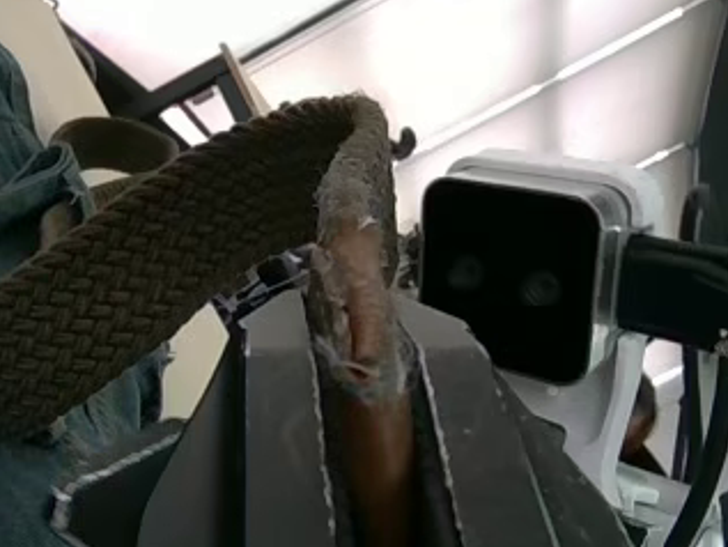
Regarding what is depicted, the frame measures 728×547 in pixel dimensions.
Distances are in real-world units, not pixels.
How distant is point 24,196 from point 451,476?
29.7cm

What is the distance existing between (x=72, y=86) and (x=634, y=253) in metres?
0.496

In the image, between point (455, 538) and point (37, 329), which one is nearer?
point (455, 538)

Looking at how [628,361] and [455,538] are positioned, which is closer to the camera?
[455,538]

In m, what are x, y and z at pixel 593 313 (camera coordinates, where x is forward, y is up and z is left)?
(0.200, -0.009, -0.048)

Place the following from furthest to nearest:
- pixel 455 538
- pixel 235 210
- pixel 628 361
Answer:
pixel 628 361, pixel 235 210, pixel 455 538

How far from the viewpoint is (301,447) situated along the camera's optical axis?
0.067 metres

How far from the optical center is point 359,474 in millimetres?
70

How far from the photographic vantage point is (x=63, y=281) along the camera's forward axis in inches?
7.47

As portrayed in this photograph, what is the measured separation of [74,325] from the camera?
0.197 metres

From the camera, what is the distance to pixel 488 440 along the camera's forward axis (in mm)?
70

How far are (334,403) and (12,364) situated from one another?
0.159 metres

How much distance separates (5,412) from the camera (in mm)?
218

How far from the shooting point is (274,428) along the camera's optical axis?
69 millimetres

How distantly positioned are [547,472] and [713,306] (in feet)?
0.452

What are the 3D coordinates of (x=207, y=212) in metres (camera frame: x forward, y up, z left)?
(0.165, 0.011, 0.029)

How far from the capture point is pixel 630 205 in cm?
20.2

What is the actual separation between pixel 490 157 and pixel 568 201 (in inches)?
1.28

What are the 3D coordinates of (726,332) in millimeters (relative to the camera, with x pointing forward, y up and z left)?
(194, -12, -74)

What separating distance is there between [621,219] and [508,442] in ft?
0.454

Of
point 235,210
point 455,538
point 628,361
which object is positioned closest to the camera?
point 455,538

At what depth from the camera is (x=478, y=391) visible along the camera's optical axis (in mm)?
75
